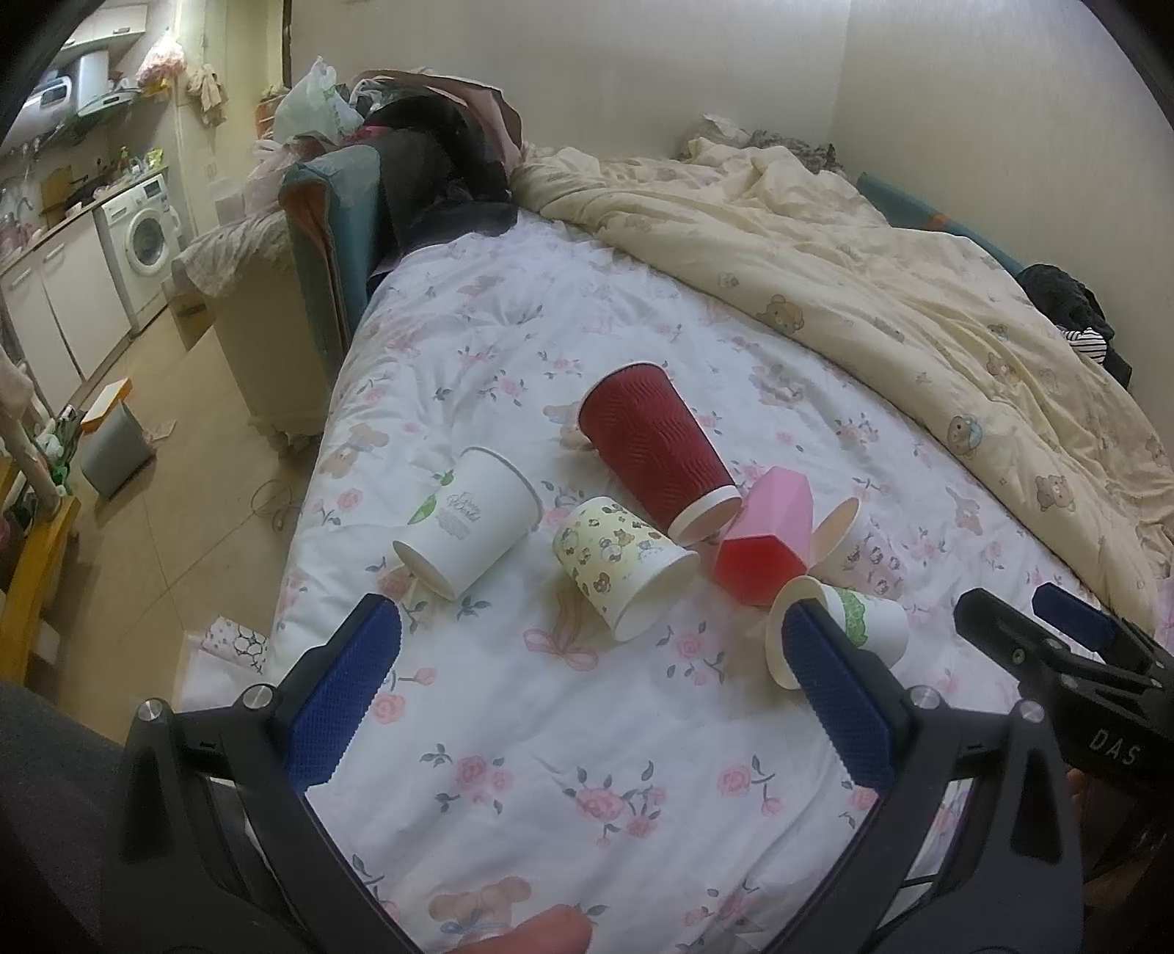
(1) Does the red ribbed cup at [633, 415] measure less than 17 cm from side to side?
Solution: yes
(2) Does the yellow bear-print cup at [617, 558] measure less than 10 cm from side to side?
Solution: yes
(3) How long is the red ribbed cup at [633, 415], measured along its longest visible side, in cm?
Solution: ~13.7 cm
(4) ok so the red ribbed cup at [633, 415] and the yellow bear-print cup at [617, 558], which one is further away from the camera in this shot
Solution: the red ribbed cup
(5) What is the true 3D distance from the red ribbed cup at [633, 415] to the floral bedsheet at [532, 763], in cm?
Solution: ~23.8 cm
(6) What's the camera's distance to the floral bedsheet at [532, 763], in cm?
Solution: ~20.5 cm
